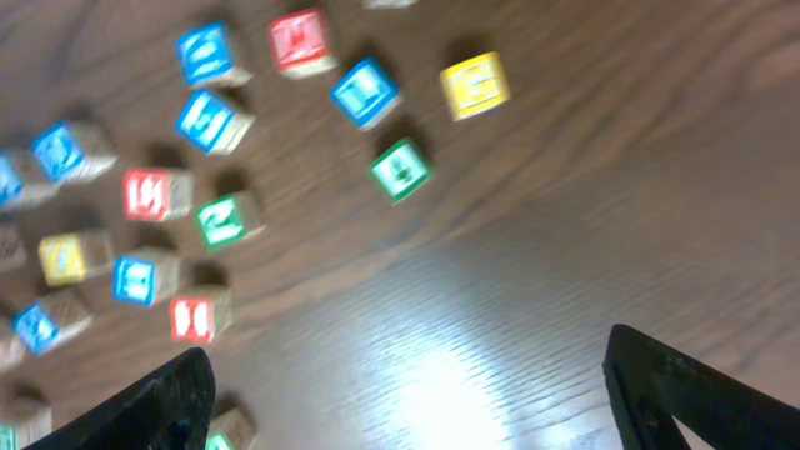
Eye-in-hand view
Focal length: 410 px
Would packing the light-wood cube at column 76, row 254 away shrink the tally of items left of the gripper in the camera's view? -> yes
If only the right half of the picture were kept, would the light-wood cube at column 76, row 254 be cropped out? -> yes
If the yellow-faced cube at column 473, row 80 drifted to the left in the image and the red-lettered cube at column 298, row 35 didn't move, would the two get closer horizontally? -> yes
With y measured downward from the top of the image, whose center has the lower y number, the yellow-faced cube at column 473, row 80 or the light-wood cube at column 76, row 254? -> the yellow-faced cube
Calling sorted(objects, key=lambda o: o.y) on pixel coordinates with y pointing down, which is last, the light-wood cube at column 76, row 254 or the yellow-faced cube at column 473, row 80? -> the light-wood cube
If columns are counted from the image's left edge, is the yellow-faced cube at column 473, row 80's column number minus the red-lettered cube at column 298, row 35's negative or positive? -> positive
